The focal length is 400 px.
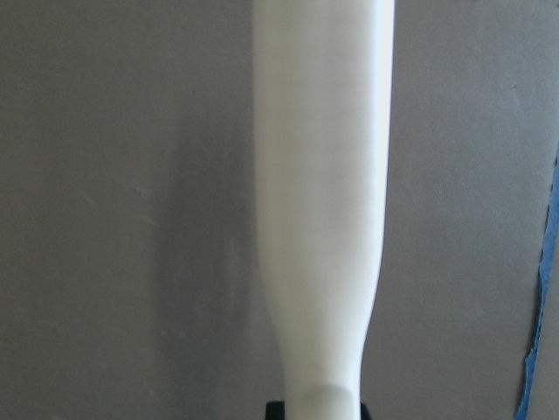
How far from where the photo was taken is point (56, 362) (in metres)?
0.259

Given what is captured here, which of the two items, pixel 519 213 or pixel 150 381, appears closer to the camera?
pixel 150 381

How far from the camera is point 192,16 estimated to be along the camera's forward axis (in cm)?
25.5

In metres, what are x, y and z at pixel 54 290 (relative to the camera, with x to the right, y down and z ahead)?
(-0.143, 0.052, 0.256)

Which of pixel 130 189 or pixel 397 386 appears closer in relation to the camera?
pixel 130 189

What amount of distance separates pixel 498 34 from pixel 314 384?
276mm

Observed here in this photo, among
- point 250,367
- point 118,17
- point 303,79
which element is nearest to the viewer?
point 303,79

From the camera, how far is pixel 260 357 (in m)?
0.275

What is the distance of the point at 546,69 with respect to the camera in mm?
286

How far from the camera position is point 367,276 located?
11.9 centimetres

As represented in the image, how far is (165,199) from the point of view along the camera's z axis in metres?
0.261

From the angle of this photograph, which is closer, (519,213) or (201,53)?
(201,53)

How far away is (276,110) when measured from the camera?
0.116 m

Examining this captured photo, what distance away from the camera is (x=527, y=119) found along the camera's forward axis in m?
0.287

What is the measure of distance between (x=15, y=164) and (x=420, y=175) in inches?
10.33

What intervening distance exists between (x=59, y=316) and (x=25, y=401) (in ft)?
0.196

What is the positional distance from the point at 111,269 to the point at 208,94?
0.128 m

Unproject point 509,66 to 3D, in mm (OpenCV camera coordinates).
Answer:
(161, -100, 282)

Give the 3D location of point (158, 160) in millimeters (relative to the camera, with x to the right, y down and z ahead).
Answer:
(-78, -31, 258)

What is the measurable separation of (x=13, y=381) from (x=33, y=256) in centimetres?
8.1

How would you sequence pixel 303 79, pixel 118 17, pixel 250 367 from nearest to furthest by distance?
pixel 303 79 < pixel 118 17 < pixel 250 367

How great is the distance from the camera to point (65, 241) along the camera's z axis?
0.255 metres

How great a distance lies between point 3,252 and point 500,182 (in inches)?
13.17
